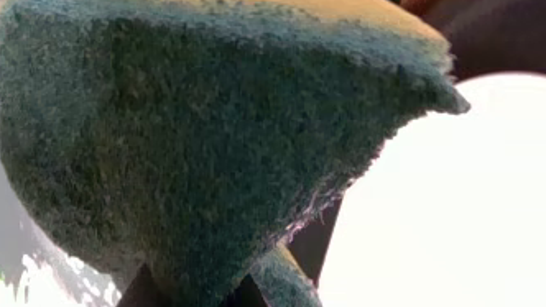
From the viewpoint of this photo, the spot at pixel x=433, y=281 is 257 mm away.
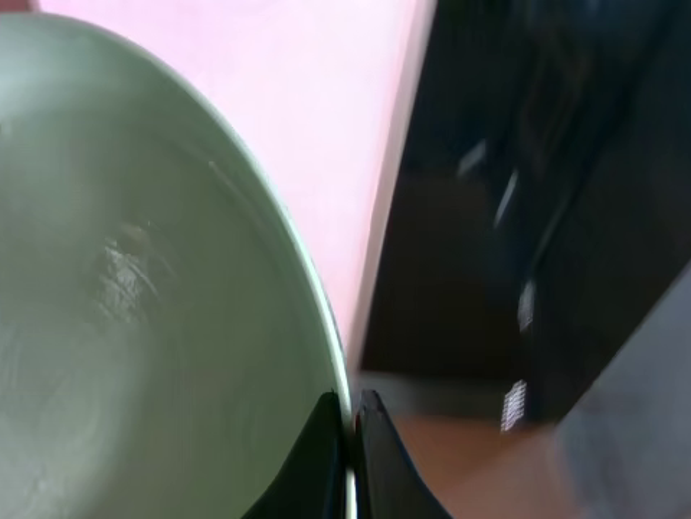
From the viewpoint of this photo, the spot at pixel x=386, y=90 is 474 mm away.
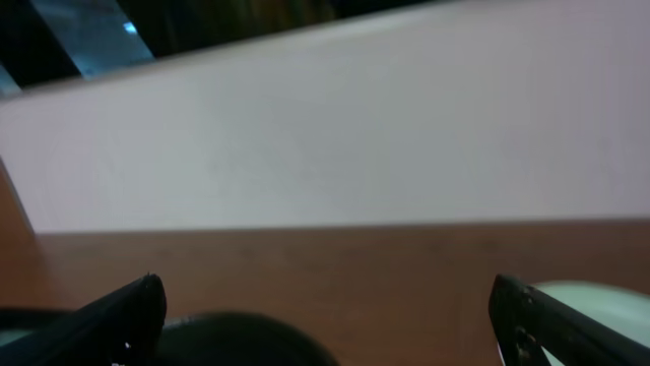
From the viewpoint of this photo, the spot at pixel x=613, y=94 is 489 mm away.
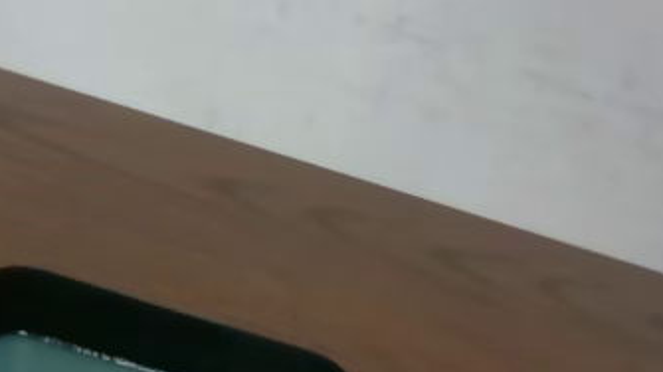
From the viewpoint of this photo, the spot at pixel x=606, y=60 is 598 mm away.
